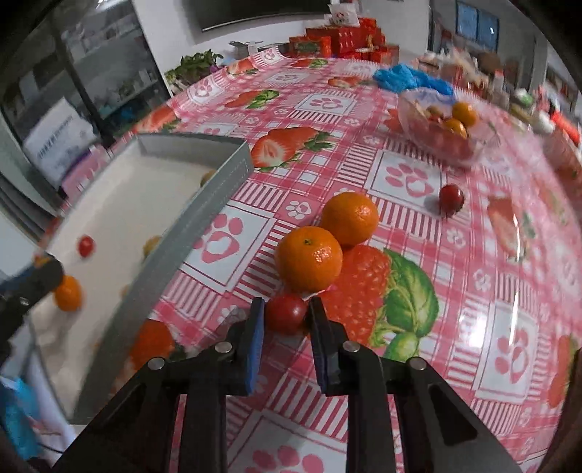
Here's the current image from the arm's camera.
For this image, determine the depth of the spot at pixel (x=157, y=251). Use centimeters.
About 13.1 cm.
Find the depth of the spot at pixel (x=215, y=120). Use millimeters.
About 284 mm.
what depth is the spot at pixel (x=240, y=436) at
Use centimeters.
About 9.7 cm.
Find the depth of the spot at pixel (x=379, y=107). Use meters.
About 0.250 m.
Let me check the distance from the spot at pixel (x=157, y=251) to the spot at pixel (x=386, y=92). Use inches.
About 15.6 in.
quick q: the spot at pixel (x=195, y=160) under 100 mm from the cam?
No.
